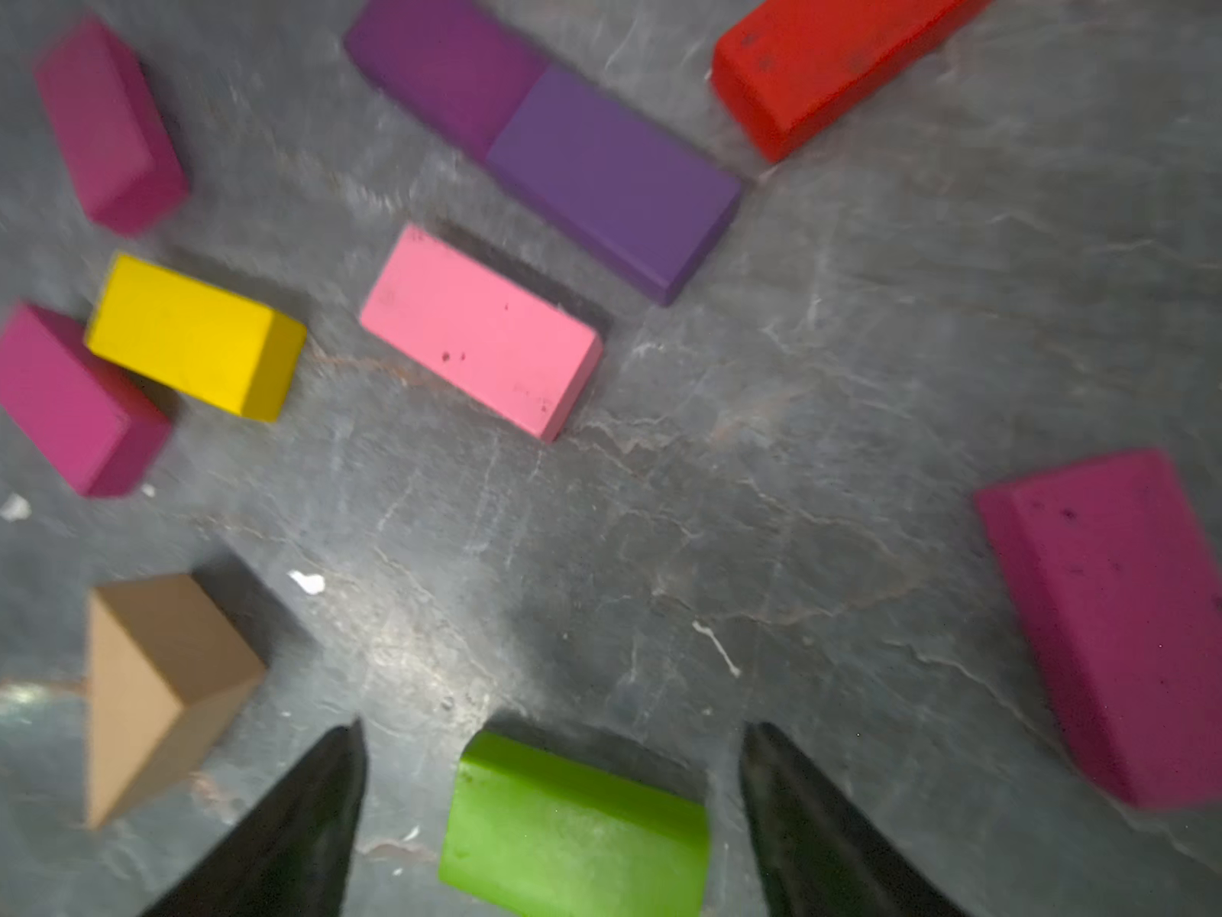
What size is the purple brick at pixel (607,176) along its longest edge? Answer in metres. 0.061 metres
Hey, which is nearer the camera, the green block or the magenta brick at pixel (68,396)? The green block
